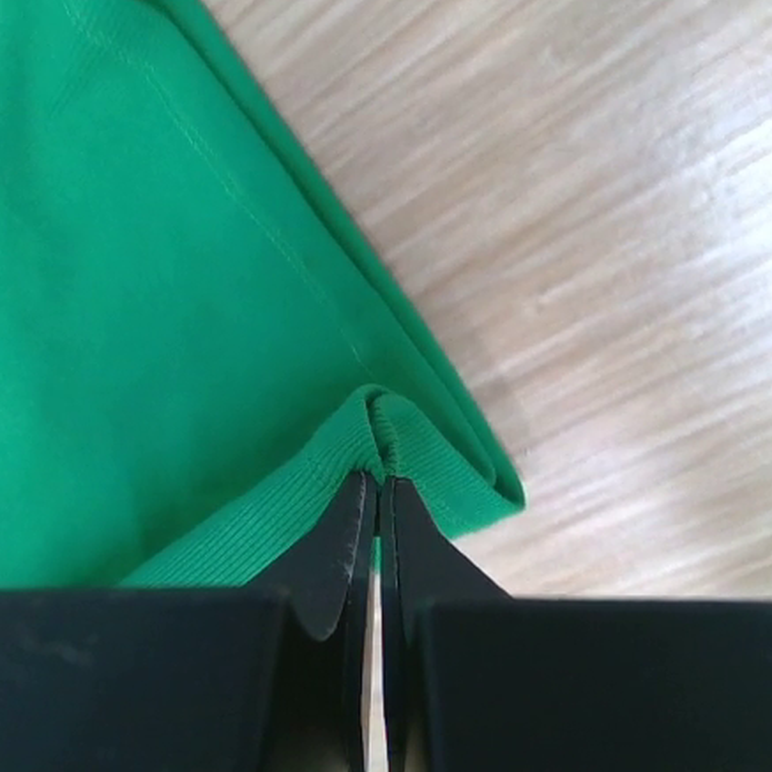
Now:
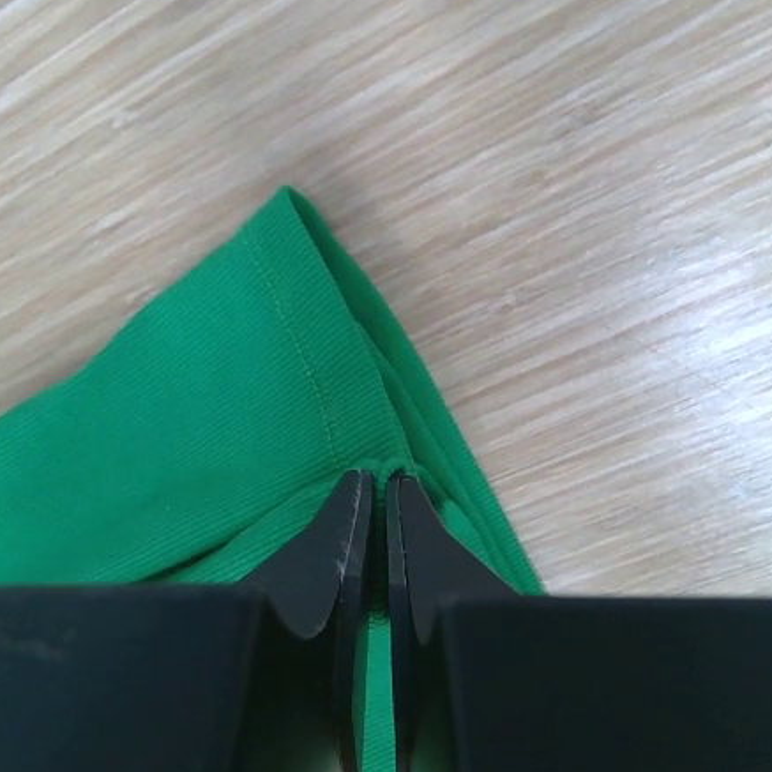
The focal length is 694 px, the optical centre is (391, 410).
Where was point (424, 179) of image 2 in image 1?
out of view
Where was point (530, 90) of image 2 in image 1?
out of view
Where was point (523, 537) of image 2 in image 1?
[334, 166]
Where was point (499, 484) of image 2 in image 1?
[297, 108]
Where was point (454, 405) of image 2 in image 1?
[233, 22]
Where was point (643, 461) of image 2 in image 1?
[440, 45]
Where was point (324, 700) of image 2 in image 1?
on the gripper
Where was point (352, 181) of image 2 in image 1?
out of view
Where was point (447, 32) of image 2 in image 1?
out of view
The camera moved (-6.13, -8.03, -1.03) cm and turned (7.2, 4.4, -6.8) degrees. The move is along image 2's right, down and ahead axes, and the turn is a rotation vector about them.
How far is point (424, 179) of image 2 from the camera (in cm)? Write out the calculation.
In image 1: out of view, so can't triangulate
Depth ≈ 18.2 cm
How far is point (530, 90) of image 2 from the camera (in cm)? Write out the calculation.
In image 1: out of view, so can't triangulate
Depth ≈ 17.4 cm
